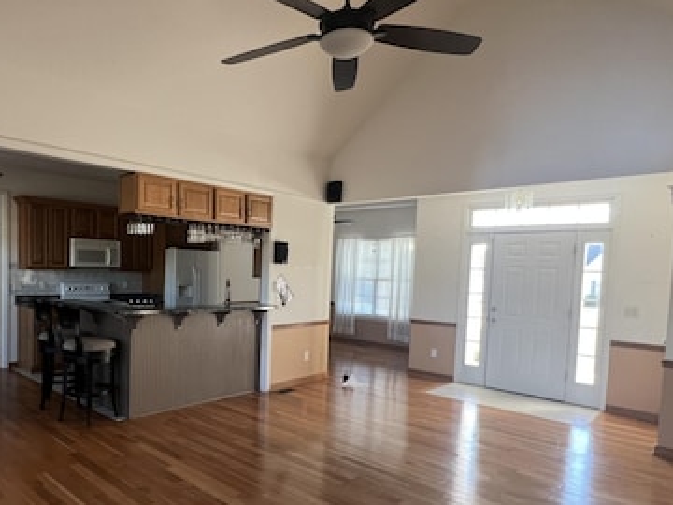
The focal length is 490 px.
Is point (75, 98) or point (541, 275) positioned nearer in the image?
point (75, 98)

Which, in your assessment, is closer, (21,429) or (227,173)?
(21,429)

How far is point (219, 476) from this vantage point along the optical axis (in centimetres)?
323

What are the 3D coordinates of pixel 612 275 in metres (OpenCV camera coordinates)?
(2.93, 0.31, 6.10)

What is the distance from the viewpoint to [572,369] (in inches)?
245

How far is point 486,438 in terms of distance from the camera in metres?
4.62

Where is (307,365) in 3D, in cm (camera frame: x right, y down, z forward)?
(-44, 153, 648)

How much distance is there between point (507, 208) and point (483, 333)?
1629 mm

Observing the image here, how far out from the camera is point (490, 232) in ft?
22.5

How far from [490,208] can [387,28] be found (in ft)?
15.0

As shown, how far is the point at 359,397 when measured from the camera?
229 inches

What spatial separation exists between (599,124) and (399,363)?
15.0ft

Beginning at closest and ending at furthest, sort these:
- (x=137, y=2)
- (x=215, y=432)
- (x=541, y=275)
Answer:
(x=137, y=2) < (x=215, y=432) < (x=541, y=275)

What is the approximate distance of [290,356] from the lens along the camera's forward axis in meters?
6.17

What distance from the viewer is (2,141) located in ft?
11.0

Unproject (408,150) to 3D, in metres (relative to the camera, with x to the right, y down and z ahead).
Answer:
(0.71, -1.09, 5.81)

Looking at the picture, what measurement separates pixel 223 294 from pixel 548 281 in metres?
3.91

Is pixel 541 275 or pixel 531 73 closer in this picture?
pixel 531 73

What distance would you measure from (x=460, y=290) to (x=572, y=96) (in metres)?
2.86

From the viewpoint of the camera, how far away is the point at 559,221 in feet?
21.1

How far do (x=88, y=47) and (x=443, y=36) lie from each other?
2587 mm

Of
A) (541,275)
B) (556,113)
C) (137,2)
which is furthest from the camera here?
(541,275)

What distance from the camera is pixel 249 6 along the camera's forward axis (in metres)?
3.92
